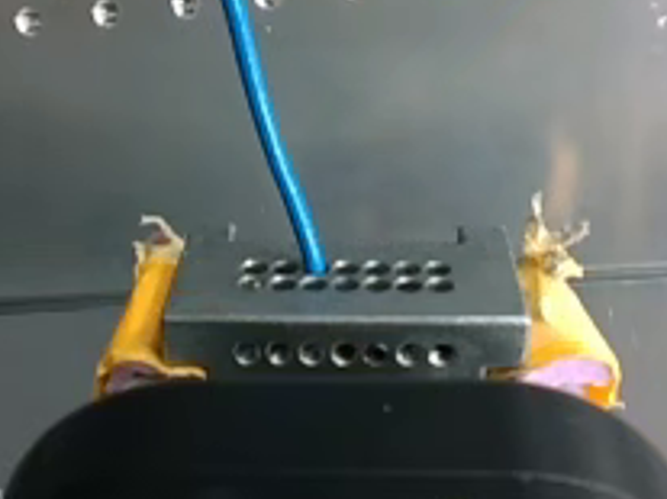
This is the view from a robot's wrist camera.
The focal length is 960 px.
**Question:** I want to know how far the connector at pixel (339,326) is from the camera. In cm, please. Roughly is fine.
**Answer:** 11 cm

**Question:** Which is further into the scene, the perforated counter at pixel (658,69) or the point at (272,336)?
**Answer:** the perforated counter at pixel (658,69)

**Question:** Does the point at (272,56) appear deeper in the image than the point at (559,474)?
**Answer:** yes

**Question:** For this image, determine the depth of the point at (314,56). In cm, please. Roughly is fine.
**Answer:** 22 cm

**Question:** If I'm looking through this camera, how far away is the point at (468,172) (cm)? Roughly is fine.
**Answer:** 22 cm

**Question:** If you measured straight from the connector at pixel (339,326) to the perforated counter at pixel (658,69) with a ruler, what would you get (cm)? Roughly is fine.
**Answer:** 13 cm

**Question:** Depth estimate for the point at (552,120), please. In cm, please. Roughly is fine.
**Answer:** 21 cm

